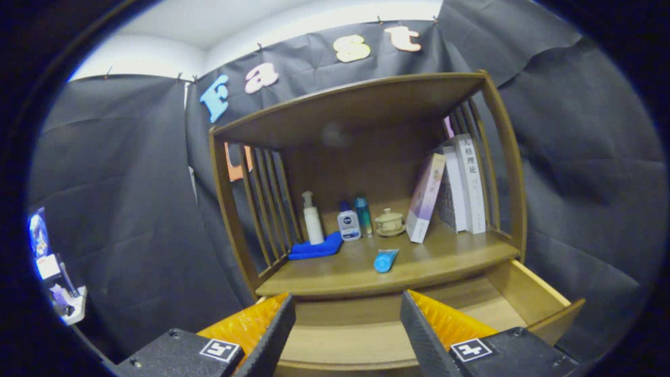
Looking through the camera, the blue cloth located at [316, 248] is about 23.7 in away.
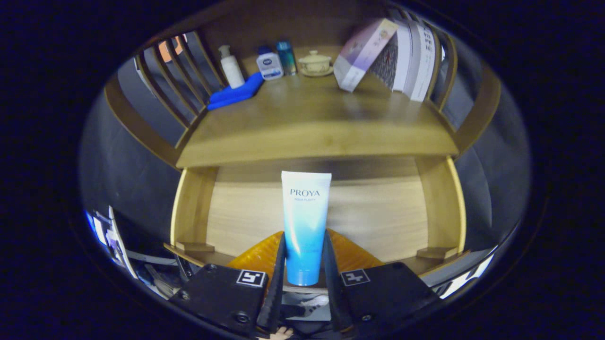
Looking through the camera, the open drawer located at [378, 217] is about 9.4 in away.
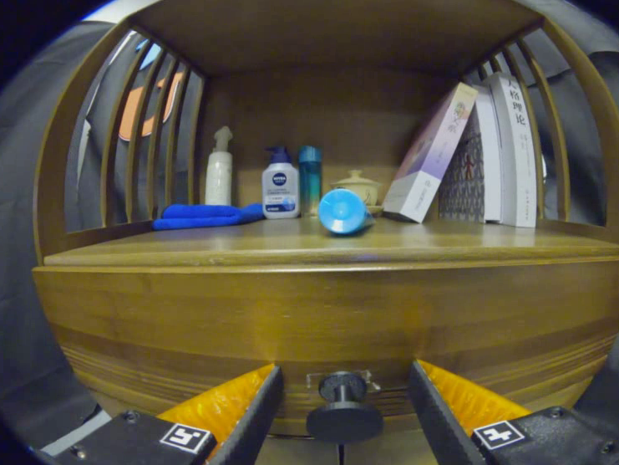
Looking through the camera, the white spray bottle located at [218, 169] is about 18.2 in away.
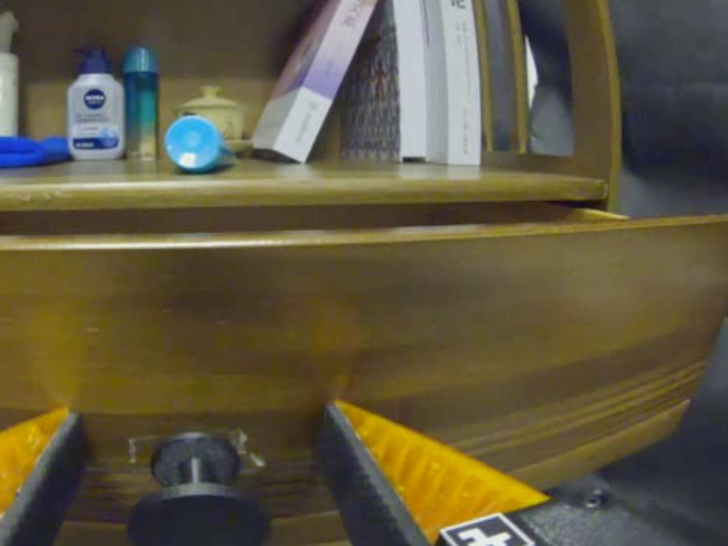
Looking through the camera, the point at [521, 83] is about 14.9 in away.
